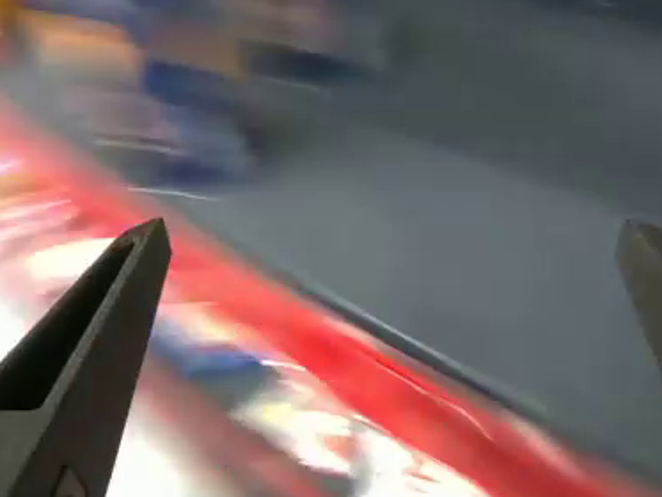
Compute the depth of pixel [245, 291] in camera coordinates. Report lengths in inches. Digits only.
11.8
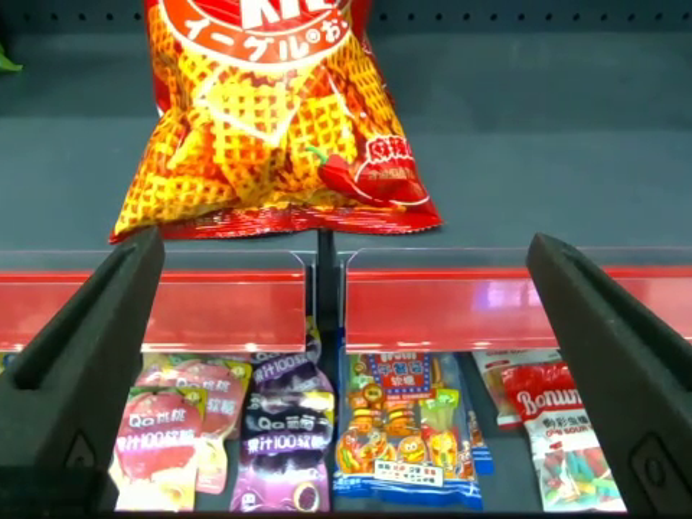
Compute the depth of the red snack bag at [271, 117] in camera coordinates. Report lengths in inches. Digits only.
7.6
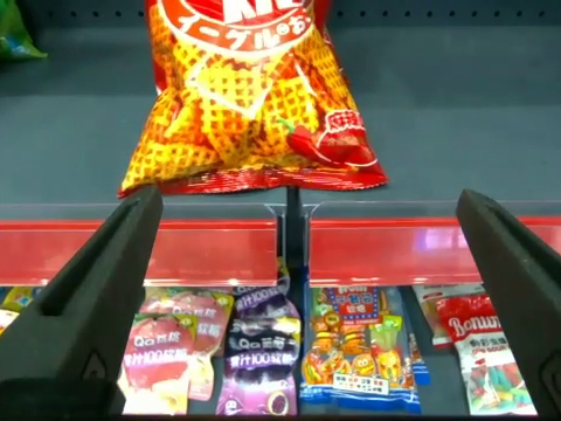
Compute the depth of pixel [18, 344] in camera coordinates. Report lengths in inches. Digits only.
2.7
